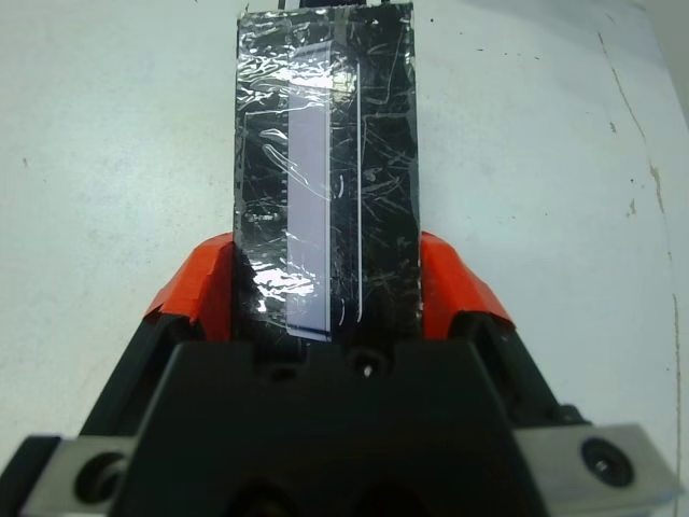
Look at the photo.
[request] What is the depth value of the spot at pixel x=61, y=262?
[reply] Its depth is about 12.0 cm.
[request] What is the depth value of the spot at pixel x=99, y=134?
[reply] Its depth is about 13.5 cm.
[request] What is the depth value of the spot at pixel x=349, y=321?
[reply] Its depth is about 10.1 cm.
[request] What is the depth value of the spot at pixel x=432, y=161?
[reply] Its depth is about 15.6 cm.
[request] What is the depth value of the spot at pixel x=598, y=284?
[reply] Its depth is about 15.3 cm.
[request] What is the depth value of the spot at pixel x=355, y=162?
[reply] Its depth is about 10.6 cm.
